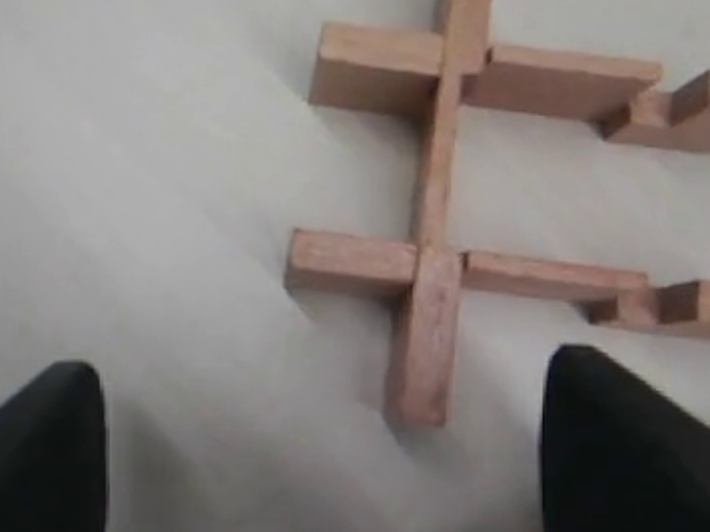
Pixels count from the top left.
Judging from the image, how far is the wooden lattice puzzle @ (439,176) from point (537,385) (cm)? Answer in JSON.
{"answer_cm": 3.8}
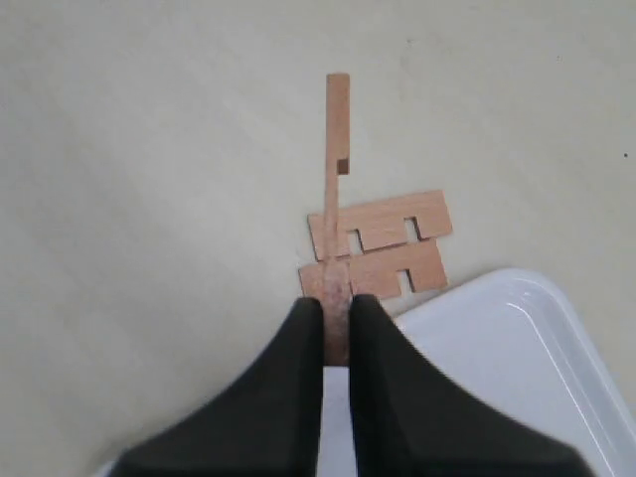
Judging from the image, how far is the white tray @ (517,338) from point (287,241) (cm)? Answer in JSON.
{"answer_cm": 12.8}
